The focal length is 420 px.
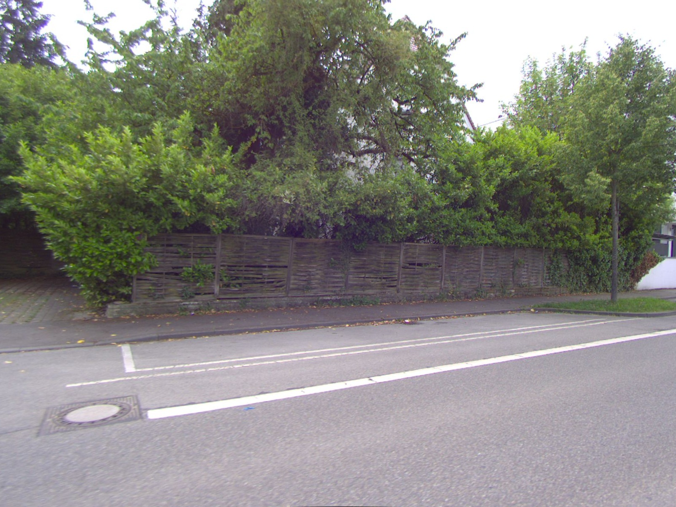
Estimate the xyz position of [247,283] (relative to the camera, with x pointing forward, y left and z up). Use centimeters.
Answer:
(1034, 224, -72)

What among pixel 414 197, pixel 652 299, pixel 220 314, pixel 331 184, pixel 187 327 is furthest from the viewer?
pixel 652 299

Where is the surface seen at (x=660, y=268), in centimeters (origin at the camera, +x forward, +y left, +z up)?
(2147, -1693, -74)

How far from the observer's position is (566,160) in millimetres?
13669

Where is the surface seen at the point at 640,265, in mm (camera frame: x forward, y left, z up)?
(20039, -14801, -556)

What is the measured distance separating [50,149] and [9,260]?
6.02 m

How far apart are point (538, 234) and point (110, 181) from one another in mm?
14247

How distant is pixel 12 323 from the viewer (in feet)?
25.5

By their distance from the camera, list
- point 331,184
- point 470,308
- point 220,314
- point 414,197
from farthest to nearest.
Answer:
point 414,197, point 470,308, point 331,184, point 220,314

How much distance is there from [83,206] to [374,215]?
6.81 metres

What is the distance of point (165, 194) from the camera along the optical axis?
8.49 m

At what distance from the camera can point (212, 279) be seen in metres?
9.91

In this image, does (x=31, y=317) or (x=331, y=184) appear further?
(x=331, y=184)

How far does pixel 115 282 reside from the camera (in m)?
9.11

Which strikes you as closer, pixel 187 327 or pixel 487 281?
pixel 187 327

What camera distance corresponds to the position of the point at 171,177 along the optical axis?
8.38 metres

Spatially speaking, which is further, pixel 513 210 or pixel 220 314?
pixel 513 210

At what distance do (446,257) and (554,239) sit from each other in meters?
5.50

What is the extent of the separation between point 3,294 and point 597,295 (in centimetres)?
1927

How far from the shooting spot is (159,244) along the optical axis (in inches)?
365

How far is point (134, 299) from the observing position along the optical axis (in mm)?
9073

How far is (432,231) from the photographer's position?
41.8 ft

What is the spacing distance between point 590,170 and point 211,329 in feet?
37.1
